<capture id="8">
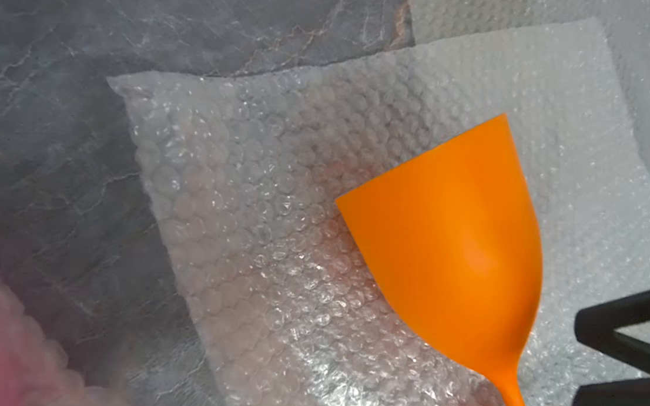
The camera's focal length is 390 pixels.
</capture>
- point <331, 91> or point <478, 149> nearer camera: point <478, 149>
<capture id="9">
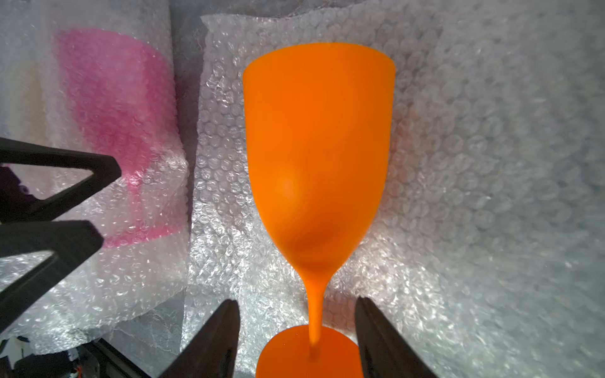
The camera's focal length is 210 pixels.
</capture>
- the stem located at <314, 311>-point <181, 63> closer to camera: stem located at <314, 311>
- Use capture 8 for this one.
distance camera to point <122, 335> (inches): 6.1
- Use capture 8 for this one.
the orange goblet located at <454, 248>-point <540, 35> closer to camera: orange goblet located at <454, 248>
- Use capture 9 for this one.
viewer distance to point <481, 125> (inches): 4.7
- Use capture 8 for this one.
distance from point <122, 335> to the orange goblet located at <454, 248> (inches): 5.2
